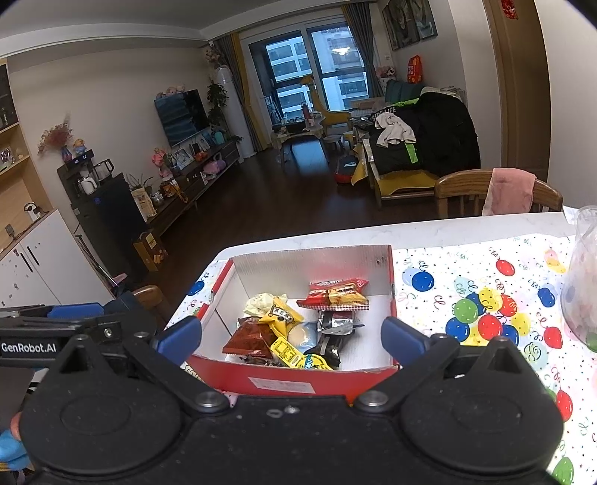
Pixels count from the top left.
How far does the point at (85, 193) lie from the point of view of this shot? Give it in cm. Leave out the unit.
179.2
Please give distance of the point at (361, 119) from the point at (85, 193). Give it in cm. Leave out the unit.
266.1
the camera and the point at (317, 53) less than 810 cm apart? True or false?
true
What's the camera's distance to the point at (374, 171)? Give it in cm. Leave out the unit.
188.6
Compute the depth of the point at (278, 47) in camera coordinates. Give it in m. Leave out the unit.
3.929
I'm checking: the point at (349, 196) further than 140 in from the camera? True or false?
false
